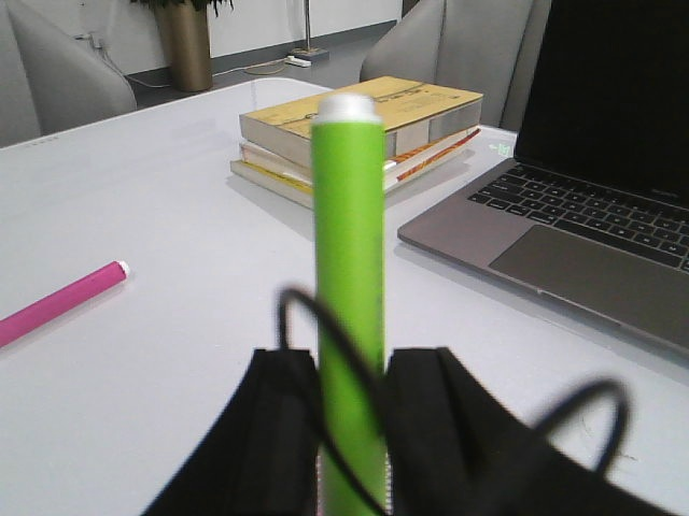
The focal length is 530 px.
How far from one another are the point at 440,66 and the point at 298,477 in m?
0.961

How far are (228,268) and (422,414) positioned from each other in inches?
13.36

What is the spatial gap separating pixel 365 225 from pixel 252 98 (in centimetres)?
73.2

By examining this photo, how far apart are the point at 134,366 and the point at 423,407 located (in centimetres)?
27.7

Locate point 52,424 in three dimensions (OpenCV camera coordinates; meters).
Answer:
(-0.157, 0.097, 0.290)

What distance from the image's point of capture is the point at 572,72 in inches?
19.96

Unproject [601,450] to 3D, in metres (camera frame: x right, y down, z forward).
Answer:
(0.126, 0.100, 0.259)

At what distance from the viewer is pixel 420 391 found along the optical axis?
0.314 feet

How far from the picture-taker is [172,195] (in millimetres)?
523

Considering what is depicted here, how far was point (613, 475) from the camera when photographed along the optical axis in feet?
0.857

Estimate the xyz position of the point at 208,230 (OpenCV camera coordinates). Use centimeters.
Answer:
(-11.6, -1.3, 46.4)

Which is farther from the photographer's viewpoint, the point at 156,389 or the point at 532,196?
the point at 532,196

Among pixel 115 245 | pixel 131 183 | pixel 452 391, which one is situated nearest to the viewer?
pixel 452 391

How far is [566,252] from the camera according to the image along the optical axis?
16.20 inches

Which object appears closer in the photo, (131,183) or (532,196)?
(532,196)

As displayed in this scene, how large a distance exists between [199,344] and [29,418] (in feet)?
0.323

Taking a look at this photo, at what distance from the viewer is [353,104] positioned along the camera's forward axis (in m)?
0.101

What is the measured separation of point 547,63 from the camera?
519 millimetres

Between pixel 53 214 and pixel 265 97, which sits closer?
pixel 53 214

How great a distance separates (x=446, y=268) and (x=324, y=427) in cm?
32.5

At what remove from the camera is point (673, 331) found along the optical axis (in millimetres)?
335

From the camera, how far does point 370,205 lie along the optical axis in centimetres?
10.1

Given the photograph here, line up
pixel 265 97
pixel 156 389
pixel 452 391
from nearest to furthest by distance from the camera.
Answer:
pixel 452 391, pixel 156 389, pixel 265 97
